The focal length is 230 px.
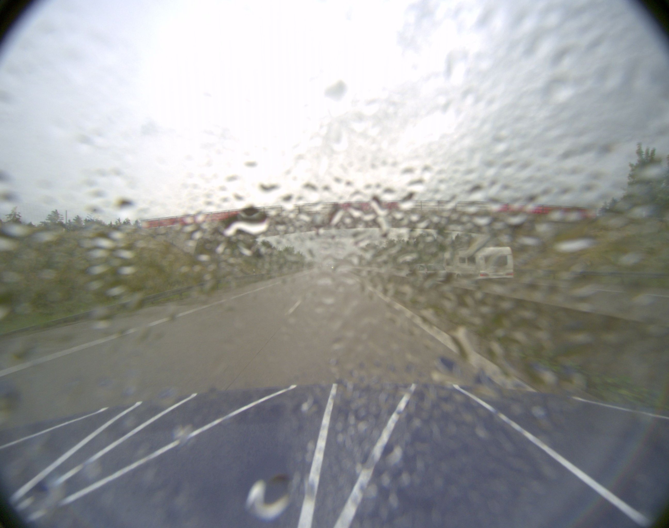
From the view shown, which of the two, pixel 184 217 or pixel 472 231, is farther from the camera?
pixel 472 231

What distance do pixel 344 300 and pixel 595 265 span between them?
2125 cm

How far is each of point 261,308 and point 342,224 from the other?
21175 millimetres

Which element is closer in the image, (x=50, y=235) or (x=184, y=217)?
(x=50, y=235)

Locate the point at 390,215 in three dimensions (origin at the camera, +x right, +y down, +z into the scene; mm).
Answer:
(6136, -5728, 26379)

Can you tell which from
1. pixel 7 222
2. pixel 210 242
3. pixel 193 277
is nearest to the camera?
pixel 7 222

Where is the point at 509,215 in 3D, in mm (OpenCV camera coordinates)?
(19639, -5705, 26496)

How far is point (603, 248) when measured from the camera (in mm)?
19471

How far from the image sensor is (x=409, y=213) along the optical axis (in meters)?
26.5

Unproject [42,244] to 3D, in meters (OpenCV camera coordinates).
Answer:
(-16.13, -1.25, 12.93)

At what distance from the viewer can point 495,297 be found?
10.7m

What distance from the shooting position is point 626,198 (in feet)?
75.9

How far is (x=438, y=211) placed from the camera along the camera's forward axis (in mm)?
26466

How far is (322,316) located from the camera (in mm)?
7299

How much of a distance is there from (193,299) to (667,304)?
19.9 m

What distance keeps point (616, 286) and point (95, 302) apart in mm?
27382

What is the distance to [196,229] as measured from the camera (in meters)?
26.3

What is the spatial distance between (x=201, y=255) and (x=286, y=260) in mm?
29633

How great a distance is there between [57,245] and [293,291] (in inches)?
552

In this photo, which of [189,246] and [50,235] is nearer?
[50,235]

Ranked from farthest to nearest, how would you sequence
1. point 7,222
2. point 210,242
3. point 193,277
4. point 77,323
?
point 210,242 > point 193,277 > point 7,222 > point 77,323

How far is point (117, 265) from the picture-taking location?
50.0ft

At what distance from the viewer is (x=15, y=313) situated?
867 centimetres
